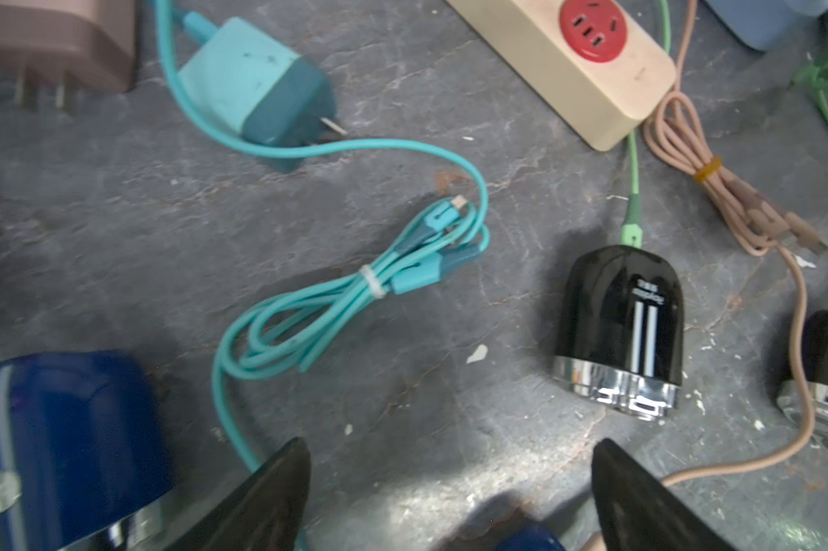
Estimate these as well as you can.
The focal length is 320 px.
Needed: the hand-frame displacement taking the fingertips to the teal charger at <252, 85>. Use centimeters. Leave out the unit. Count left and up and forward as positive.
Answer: (7.9, 9.1, 8.1)
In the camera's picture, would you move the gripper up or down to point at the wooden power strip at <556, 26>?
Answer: up
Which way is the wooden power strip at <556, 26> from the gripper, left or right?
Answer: right
